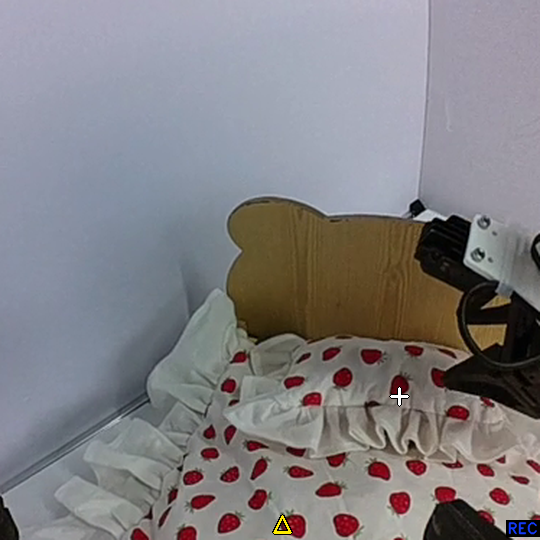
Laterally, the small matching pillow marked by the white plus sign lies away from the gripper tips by 13.4 cm right.
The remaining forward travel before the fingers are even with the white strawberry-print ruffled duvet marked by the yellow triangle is 13.8 cm.
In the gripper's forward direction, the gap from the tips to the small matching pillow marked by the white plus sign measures 22.3 cm.
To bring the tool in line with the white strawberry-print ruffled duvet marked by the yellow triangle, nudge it right.
